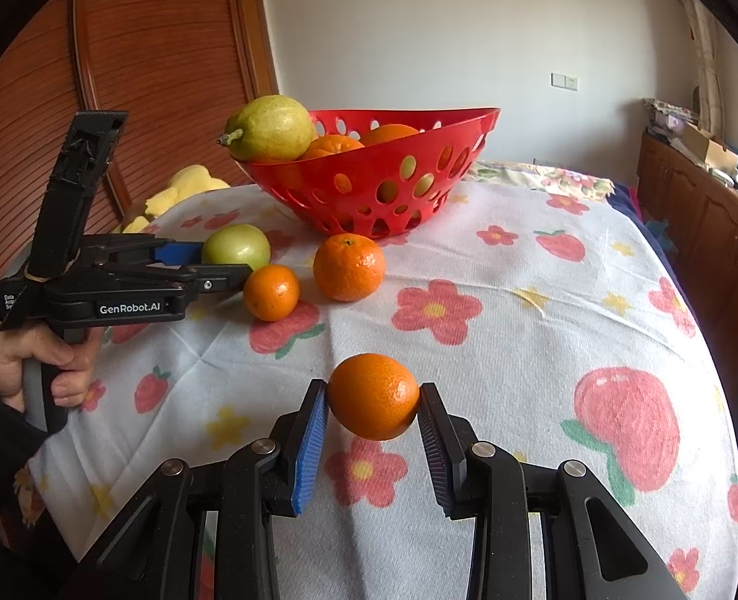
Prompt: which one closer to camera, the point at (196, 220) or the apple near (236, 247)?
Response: the apple near (236, 247)

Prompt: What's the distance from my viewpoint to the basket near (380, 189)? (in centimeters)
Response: around 20.5 centimeters

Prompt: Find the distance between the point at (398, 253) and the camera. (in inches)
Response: around 9.6 inches

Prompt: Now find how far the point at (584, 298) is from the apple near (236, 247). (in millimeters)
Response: around 248 millimeters

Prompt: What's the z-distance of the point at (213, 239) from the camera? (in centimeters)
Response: around 20.3 centimeters

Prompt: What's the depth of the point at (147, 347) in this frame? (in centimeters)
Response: around 19.4 centimeters

